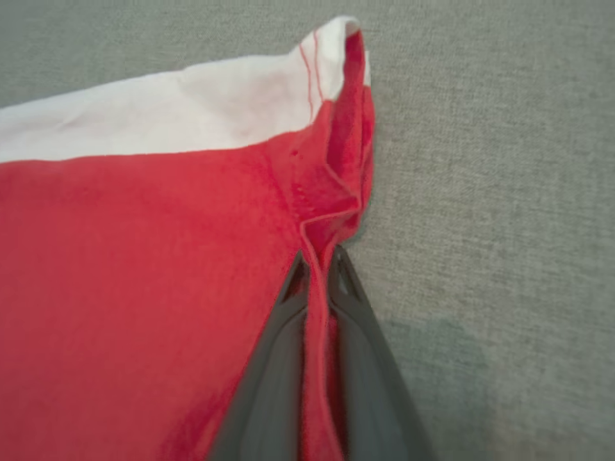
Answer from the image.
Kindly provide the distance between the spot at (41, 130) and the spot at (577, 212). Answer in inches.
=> About 8.1 inches.
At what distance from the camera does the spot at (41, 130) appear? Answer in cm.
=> About 13.3 centimeters.
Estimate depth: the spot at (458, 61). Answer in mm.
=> About 125 millimeters.
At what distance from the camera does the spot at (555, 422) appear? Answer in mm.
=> About 78 millimeters.
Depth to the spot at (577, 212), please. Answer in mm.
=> About 95 millimeters.
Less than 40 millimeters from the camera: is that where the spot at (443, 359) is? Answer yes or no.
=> No.
